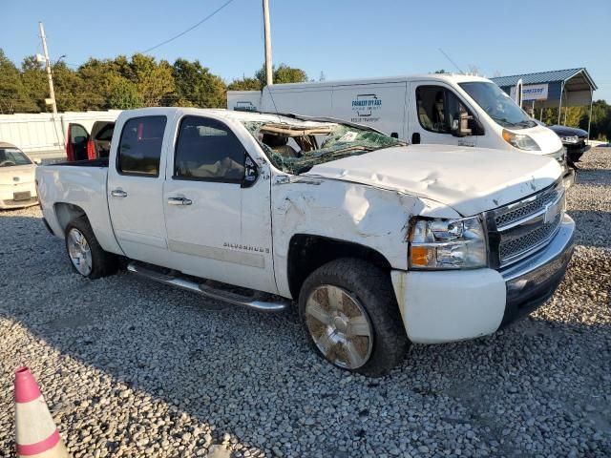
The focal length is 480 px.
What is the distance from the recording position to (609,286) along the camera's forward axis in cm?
448

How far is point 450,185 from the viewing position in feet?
9.70

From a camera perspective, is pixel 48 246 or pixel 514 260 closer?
pixel 514 260

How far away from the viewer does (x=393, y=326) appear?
3.07 m

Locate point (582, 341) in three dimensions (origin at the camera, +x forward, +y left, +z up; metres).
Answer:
(3.57, -2.05, -0.83)

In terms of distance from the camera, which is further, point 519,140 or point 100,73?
point 100,73

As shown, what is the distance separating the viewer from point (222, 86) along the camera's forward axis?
69.9 meters

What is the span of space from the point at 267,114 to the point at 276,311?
1969 mm

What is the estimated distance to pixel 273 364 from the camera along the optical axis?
11.7 ft

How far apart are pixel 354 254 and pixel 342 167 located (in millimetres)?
617

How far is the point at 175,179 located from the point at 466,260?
2529 mm

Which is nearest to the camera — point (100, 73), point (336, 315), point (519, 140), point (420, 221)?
point (420, 221)

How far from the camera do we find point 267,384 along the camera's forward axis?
3.31m

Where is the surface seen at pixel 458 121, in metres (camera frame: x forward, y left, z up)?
(7.57, -2.40, 1.68)

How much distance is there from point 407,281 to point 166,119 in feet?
8.96

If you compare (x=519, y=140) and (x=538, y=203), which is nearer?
(x=538, y=203)

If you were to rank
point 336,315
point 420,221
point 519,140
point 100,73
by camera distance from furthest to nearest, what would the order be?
point 100,73 → point 519,140 → point 336,315 → point 420,221

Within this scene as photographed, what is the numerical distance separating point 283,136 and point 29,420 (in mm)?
2778

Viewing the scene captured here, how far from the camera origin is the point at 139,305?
4.80 metres

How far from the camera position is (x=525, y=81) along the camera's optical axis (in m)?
27.2

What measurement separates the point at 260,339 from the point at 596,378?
7.87 feet

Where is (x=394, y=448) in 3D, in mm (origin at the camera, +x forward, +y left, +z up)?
(2615, -483, -1190)

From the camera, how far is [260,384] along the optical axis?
331cm
